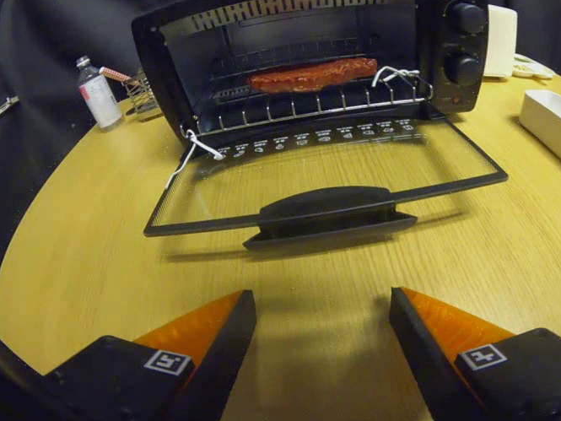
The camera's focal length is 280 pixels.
From the camera, the spot at <278, 153> is more distant than the spot at <342, 380> by 0.145m.
Relative to the camera, the spot at <498, 206> sits at a depth of 0.163m.
Comparing the spot at <213, 88> with the spot at <320, 250>, the nearer to the camera is the spot at <320, 250>.
